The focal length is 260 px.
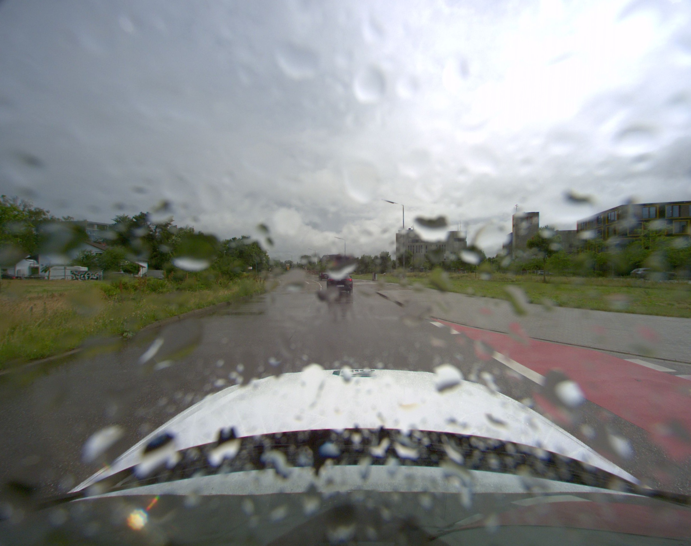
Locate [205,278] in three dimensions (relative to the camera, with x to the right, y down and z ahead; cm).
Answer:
(-1039, 52, 1849)

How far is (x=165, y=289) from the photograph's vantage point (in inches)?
512

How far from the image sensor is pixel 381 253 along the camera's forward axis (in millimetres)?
72482

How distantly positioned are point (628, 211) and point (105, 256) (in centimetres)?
10887

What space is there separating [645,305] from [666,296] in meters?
5.49

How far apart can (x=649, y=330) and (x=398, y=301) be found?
25.6 ft

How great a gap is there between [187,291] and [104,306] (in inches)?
261

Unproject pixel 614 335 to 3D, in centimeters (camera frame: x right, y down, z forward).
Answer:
(571, 136, 559)

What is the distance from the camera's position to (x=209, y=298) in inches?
467

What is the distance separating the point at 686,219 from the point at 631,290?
6720 centimetres

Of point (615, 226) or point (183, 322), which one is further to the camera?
point (615, 226)

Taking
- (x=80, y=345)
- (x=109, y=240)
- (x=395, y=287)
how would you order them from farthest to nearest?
1. (x=109, y=240)
2. (x=395, y=287)
3. (x=80, y=345)

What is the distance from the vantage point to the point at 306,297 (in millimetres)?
15736

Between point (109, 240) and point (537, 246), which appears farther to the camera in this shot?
point (109, 240)

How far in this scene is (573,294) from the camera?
14.5 metres

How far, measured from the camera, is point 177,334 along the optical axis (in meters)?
8.79

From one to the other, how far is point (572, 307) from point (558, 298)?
3110mm

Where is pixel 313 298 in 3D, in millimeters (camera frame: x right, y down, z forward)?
(-2314, 1709, 16378)

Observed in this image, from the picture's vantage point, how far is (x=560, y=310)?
862 centimetres

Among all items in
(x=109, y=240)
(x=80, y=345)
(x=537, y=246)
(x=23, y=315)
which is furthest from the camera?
(x=109, y=240)

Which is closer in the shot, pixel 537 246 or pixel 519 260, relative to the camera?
pixel 537 246

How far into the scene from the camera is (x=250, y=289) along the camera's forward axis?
17.1m

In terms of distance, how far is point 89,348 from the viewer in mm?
5589
